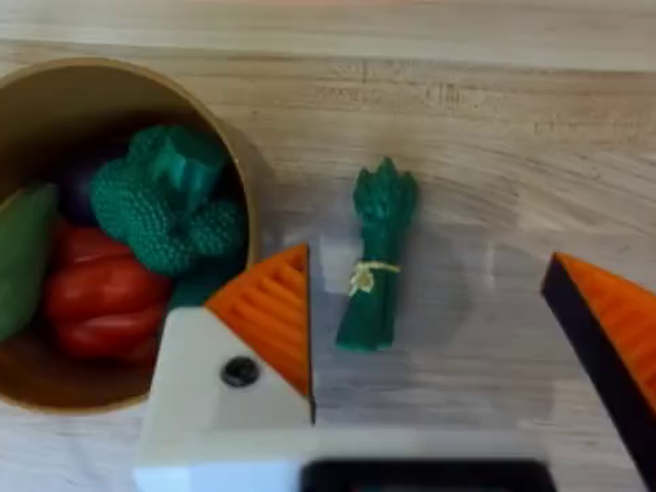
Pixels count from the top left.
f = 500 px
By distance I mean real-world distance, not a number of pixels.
* **range pixel <641, 107> to pixel <2, 219>:** 33 cm
* **pixel <160, 65> depth:** 29 cm
* **distance from camera to pixel <136, 251>:** 21 cm
* **deeper of pixel <641, 107> and pixel <2, 219>:** pixel <641, 107>
* **depth at pixel <592, 152>:** 28 cm
* **depth reading for pixel <156, 60>:** 29 cm
* **pixel <404, 78> depth from viewpoint:** 29 cm
